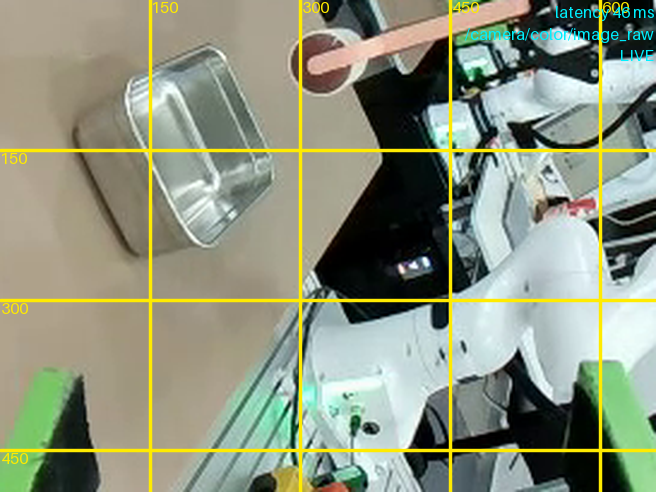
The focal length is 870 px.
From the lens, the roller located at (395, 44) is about 60 cm away.
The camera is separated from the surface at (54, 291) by 51 cm.
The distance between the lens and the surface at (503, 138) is 257 cm.
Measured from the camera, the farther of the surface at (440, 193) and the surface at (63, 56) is the surface at (440, 193).
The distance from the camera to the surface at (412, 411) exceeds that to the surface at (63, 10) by 52 cm.
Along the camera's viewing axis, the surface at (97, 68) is 62 cm out.
